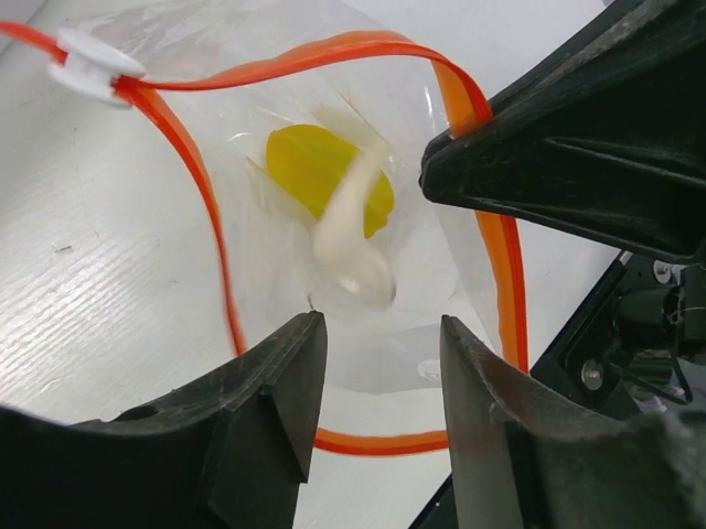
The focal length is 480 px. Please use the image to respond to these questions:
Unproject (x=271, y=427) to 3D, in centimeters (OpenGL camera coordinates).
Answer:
(-1.6, -3.3, -9.7)

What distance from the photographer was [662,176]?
0.379 ft

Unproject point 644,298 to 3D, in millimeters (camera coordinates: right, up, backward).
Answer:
(282, -32, -437)

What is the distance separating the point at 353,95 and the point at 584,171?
289 mm

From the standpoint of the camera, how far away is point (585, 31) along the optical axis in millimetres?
125

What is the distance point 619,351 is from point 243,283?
14.78 inches

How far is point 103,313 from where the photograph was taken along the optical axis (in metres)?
0.301

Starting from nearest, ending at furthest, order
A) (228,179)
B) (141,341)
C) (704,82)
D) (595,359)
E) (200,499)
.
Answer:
(200,499) → (704,82) → (141,341) → (228,179) → (595,359)

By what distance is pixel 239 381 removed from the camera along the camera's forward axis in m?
0.092

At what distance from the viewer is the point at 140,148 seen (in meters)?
0.320

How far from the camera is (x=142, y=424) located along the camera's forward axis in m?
0.065

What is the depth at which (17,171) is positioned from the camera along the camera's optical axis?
0.293 metres

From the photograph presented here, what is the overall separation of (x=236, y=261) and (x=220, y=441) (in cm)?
27.3

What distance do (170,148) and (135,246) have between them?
0.069m

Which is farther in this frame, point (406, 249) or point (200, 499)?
point (406, 249)

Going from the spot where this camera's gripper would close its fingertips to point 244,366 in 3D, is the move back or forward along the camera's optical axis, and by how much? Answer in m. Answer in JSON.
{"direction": "back", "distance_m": 0.048}

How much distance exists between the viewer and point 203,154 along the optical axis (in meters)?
0.335

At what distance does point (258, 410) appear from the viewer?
88mm

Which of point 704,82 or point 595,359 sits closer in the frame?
point 704,82

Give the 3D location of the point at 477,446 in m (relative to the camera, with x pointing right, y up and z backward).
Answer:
(0.021, -0.031, -0.079)

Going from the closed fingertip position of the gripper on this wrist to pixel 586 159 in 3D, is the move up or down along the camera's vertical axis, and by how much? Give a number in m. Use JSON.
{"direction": "up", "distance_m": 0.046}

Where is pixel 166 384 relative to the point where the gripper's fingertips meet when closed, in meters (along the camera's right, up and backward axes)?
(-0.125, -0.057, -0.159)

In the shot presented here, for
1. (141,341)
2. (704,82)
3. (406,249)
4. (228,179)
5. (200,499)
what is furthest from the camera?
(406,249)

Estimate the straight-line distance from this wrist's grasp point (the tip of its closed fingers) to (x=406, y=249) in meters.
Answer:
0.241

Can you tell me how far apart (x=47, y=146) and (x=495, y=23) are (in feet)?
1.292

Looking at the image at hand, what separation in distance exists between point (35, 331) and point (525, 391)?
293mm

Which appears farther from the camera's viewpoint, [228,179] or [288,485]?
[228,179]
